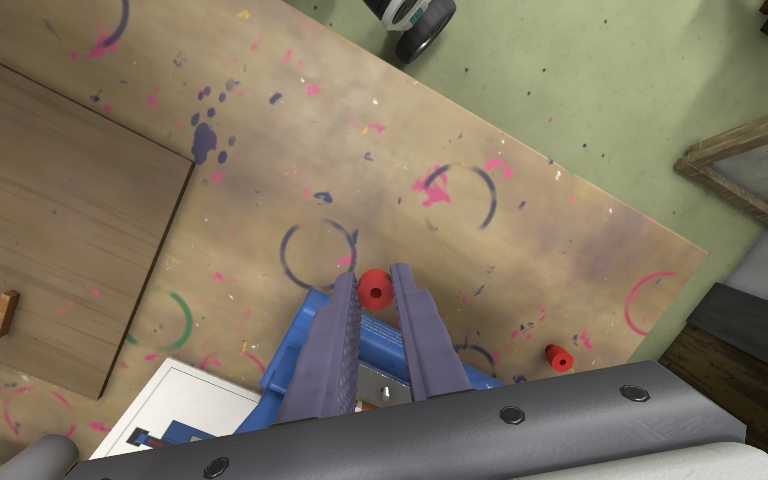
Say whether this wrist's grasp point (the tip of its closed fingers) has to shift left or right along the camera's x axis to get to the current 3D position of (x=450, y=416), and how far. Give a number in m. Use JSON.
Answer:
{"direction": "right", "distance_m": 0.019}

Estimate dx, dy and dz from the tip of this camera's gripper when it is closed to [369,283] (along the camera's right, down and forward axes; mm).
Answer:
(-3, -3, -13)

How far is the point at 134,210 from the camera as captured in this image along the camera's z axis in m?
0.298

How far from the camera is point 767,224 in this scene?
1.255 m

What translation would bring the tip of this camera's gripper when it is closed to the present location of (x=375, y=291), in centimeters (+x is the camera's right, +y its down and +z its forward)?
(0.0, 0.4, 0.0)

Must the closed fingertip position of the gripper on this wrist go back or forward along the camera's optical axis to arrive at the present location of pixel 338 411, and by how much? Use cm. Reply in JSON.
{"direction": "back", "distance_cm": 11.1}

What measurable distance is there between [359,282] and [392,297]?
0.071 ft

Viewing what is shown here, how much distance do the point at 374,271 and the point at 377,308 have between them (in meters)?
0.022

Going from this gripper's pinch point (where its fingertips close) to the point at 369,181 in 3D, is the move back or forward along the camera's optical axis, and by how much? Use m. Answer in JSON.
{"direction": "forward", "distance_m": 0.100}

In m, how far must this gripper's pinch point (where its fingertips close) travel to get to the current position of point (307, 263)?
0.135

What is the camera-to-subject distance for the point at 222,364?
34.5cm

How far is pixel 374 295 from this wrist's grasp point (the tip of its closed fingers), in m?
0.008

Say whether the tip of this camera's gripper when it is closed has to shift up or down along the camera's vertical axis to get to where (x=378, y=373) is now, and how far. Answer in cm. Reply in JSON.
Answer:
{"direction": "down", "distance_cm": 8.2}

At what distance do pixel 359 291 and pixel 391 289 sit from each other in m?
0.019

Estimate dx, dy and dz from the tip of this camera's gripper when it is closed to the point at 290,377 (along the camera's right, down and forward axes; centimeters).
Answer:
(-6.5, 7.5, 4.6)

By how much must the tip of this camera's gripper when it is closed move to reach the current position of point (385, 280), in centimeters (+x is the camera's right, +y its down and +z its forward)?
(0.6, -0.5, -1.3)

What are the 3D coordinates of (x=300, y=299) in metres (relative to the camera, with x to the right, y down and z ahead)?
(-0.082, 0.059, 0.331)

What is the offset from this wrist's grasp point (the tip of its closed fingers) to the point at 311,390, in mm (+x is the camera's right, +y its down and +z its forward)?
(-16, 16, -107)

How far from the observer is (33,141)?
28.2 centimetres

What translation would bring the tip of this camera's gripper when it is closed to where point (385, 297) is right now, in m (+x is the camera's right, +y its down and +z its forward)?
(0.006, 0.005, -0.010)
